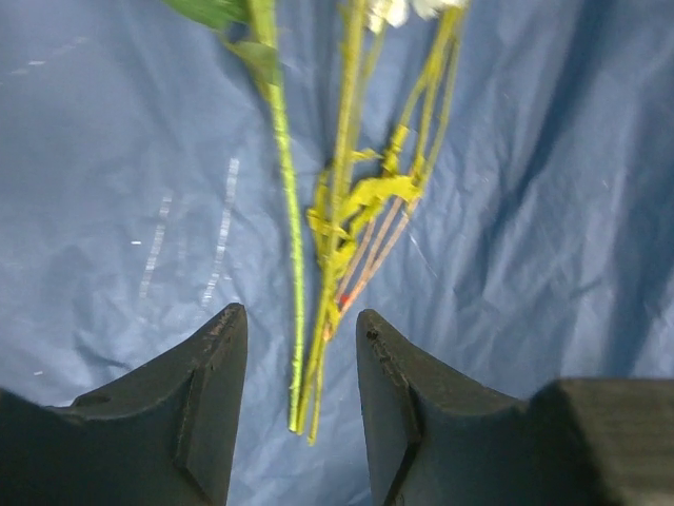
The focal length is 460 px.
Find the distance between the point at column 30, row 336 and the camera. (Unit: inches) No need to be exact. Answer: Roughly 8 in.
Work out how far the point at column 458, row 25 is from the point at column 250, row 100. (Unit: inches) No need to be exact. Answer: Roughly 6 in.
The point at column 273, row 128 further away than the point at column 458, row 25? Answer: No.
the camera and the point at column 250, row 100 more than 7 in apart? Answer: Yes.
